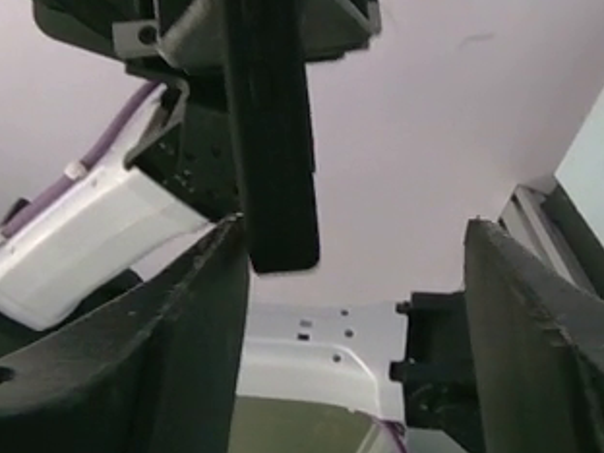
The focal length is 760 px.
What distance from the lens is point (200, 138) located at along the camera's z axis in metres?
0.34

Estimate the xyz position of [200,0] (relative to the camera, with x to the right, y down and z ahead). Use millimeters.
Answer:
(-26, -57, 189)

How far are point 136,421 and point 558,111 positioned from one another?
0.72 meters

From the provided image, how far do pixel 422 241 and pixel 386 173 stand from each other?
90mm

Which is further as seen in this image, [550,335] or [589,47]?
[589,47]

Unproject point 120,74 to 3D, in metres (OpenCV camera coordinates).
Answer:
(-0.174, -0.147, 0.733)

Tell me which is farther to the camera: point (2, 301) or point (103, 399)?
point (2, 301)

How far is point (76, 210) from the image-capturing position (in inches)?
16.18

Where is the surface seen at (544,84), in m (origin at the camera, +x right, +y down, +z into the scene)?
(0.240, -0.140, 0.723)

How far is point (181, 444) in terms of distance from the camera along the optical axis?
0.10m

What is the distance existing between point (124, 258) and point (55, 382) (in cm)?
36.3

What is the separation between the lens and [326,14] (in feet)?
0.60

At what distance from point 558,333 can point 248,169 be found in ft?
0.18

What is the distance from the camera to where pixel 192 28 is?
7.75 inches

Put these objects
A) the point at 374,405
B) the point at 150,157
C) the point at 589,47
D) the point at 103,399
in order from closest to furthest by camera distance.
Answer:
the point at 103,399, the point at 150,157, the point at 374,405, the point at 589,47

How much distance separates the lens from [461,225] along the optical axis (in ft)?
2.65

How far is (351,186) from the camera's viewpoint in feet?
2.59

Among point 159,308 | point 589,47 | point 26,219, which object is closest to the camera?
point 159,308

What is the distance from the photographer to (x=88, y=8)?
0.31 meters

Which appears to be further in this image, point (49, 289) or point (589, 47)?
point (589, 47)

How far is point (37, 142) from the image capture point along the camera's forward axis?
2.538 feet

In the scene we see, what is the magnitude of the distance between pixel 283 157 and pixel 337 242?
2.312ft

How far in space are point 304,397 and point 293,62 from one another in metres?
0.41
